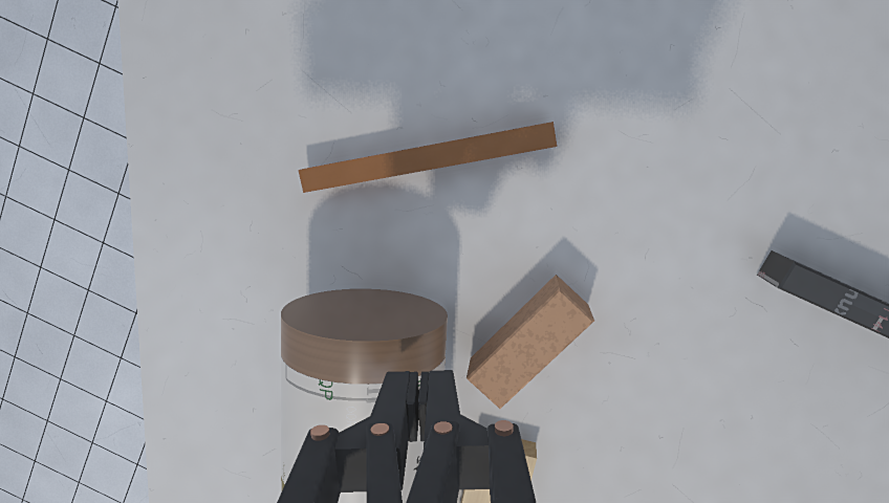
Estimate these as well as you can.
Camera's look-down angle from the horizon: 76°
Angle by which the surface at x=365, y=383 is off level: 13°
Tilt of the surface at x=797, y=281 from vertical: 90°
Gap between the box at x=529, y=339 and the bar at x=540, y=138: 0.05 meters
